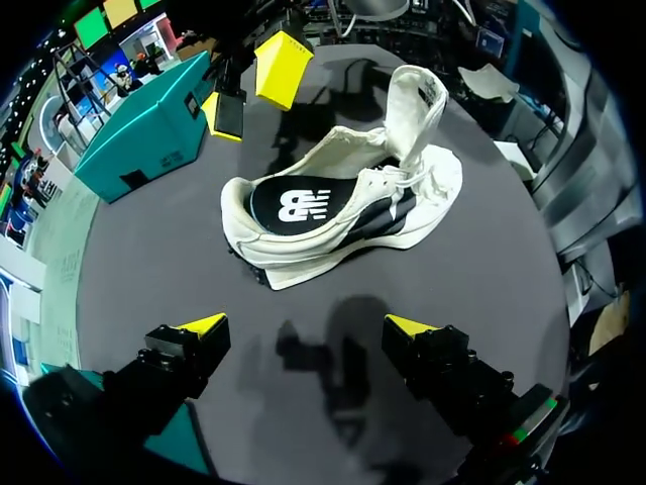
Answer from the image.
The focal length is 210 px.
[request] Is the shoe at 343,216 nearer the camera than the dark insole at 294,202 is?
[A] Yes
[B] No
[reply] [A] Yes
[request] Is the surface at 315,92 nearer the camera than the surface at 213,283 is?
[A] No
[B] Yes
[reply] [A] No
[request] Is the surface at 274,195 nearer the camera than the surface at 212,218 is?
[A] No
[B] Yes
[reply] [B] Yes
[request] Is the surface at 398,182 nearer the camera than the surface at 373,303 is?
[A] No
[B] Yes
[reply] [B] Yes
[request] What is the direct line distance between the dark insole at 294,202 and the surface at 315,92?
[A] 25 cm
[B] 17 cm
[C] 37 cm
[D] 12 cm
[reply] [C] 37 cm
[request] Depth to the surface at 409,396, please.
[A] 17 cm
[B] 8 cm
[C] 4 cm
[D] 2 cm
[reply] [A] 17 cm
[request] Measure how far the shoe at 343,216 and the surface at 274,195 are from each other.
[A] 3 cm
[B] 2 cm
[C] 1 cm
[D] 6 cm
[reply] [D] 6 cm
